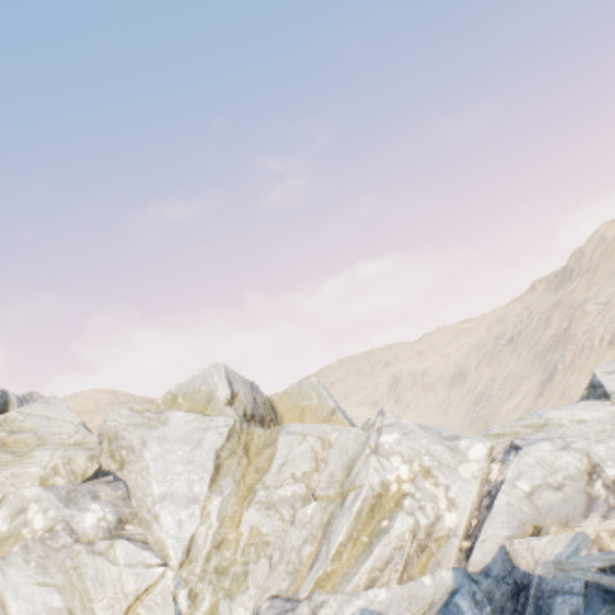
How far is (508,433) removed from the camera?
98.1 feet

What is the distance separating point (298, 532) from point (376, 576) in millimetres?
4525

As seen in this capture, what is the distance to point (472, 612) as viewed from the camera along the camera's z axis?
15.7 m

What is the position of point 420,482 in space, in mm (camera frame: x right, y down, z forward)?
(3924, 6164, 20693)

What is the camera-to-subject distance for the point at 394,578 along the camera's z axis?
18560mm

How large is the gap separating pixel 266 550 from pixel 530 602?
33.5ft

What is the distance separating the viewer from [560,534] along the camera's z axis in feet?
56.8

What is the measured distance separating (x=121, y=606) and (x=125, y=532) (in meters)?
2.99

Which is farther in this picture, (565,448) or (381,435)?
(381,435)

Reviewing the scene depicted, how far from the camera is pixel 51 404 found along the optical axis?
33.0 metres

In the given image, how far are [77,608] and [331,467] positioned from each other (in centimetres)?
1088

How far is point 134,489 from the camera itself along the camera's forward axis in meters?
25.5

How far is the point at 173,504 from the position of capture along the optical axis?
24.2m

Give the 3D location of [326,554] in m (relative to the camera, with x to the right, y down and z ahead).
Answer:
(0.61, 8.45, 20.05)

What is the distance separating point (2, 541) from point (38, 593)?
3316 millimetres

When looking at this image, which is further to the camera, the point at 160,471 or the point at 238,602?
the point at 160,471

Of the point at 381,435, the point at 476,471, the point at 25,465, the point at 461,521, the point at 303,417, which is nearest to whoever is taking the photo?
the point at 461,521

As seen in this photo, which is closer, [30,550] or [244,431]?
[30,550]

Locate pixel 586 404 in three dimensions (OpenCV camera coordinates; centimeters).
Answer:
(1381, 491, 2969)

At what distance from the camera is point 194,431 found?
27215 mm

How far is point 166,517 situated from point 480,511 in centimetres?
1216

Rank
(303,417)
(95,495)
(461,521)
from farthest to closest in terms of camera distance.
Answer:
1. (303,417)
2. (95,495)
3. (461,521)

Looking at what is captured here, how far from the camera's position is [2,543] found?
24.0m
